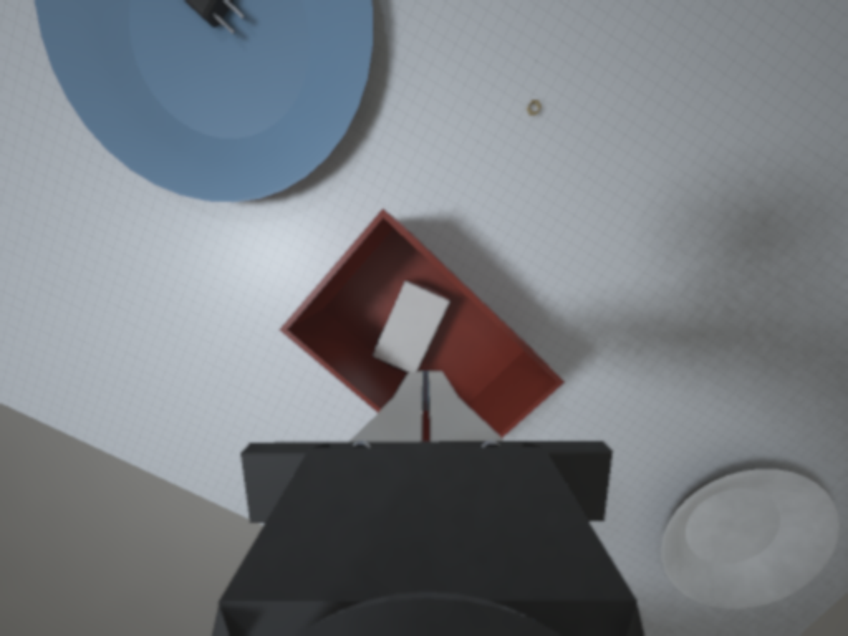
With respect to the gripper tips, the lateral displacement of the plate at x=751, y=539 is 34 centimeters right.
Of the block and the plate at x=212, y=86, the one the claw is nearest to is the block.
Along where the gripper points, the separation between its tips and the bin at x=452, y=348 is 13 centimeters.
